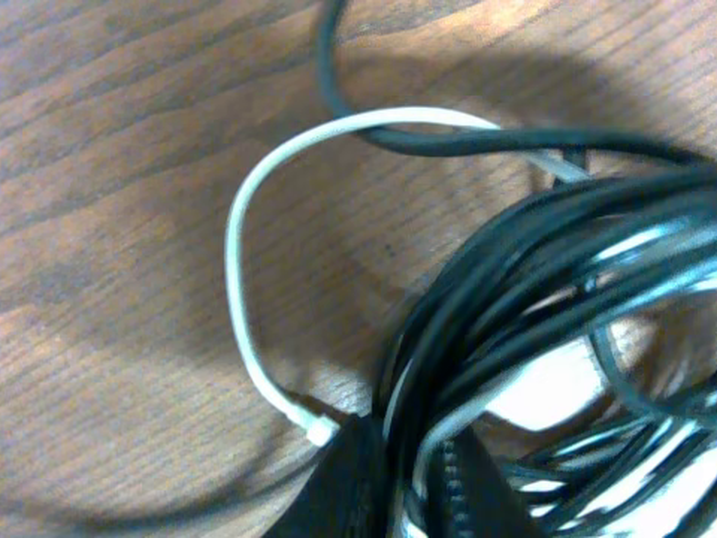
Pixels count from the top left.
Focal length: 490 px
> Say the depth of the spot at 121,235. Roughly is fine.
6 in
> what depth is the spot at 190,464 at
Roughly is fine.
6 in
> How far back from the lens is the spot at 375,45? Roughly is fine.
5 in
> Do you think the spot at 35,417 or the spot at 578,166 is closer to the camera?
the spot at 578,166
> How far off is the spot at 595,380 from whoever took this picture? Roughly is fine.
5 in
